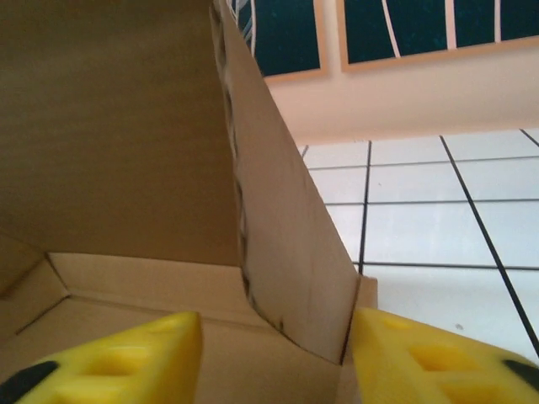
gripper lateral delta to the box at (136,252): Left 9.9 centimetres
fingertip plane to the box at (136,252): 13.1 centimetres
